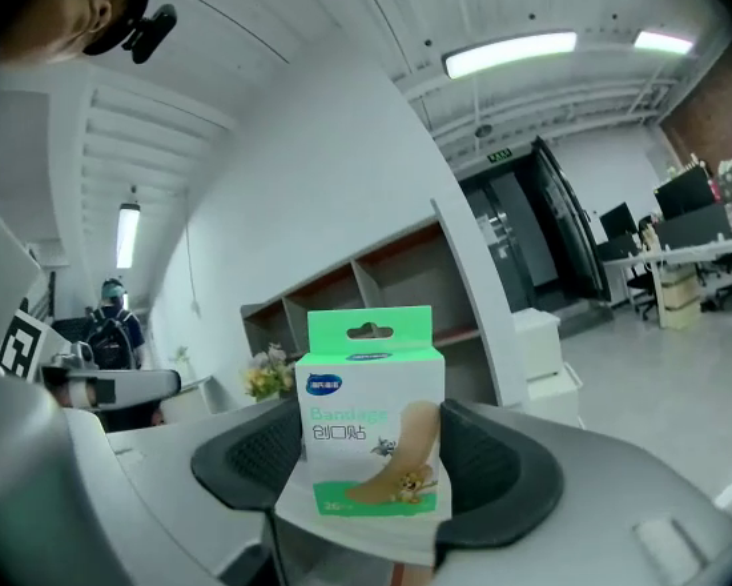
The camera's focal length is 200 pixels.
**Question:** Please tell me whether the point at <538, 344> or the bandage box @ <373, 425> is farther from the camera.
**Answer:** The point at <538, 344>.

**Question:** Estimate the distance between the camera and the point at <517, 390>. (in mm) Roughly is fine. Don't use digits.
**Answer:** Four hundred fifty-eight millimetres.

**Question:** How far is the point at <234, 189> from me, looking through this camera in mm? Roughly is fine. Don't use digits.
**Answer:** One thousand thirty-one millimetres.

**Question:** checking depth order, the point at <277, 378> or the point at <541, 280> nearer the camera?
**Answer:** The point at <277, 378>.

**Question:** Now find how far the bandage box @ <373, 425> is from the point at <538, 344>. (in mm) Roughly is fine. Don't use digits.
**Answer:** One thousand forty-three millimetres.

